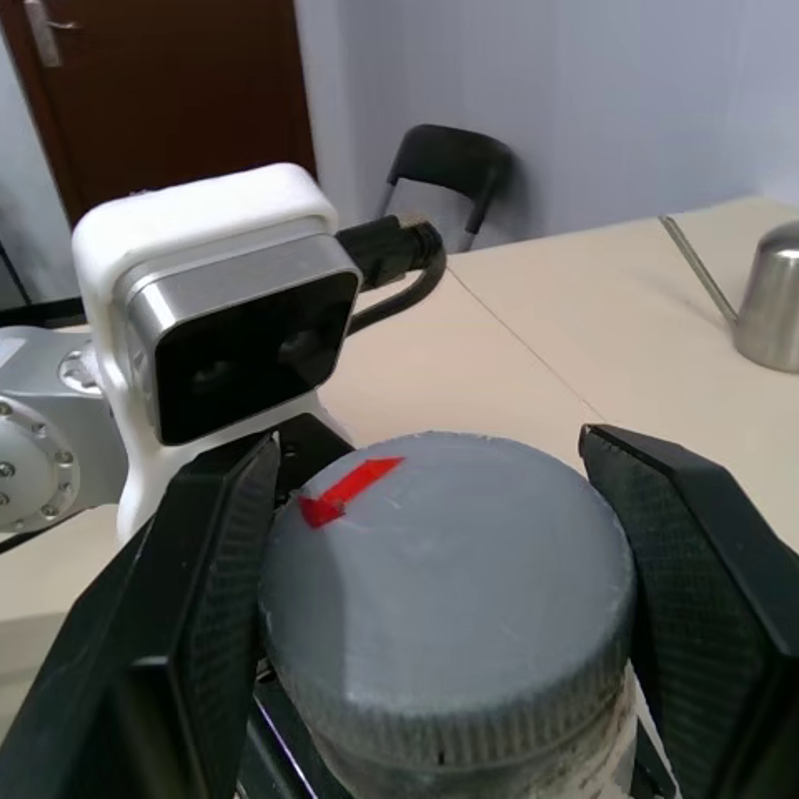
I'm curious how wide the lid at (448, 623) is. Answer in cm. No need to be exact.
Approx. 4 cm.
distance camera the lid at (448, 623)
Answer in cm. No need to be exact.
Approx. 7 cm.
